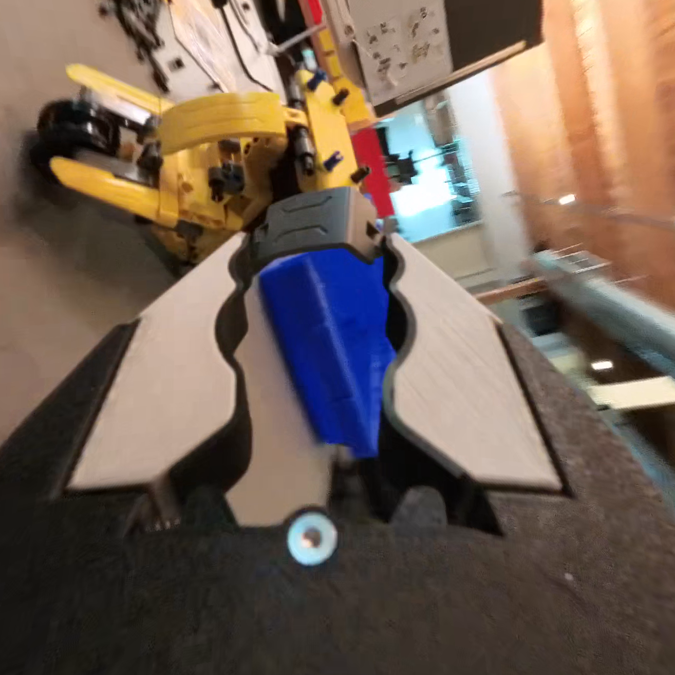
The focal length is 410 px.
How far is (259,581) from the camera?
0.05 metres

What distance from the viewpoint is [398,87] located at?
0.52 m

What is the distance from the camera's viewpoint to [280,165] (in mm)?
179

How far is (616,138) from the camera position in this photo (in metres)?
4.16

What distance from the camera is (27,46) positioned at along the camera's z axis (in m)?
0.16

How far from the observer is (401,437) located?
74 millimetres

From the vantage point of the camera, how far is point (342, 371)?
373 mm

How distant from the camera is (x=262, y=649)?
0.05 metres
